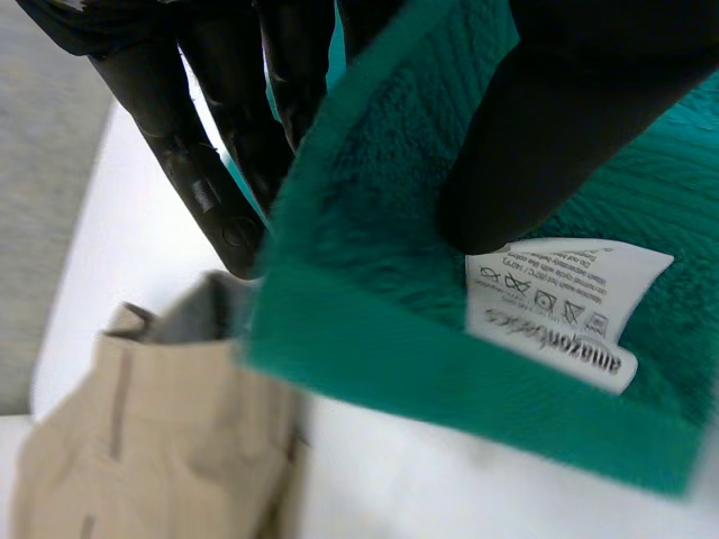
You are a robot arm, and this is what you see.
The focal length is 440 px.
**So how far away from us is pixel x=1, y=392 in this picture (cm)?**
54.5

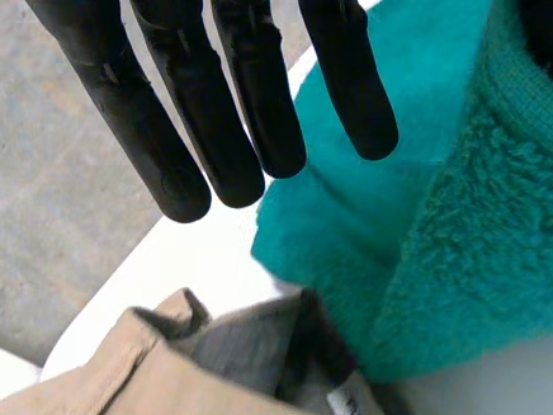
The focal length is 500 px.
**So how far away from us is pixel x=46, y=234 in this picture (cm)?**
53.4

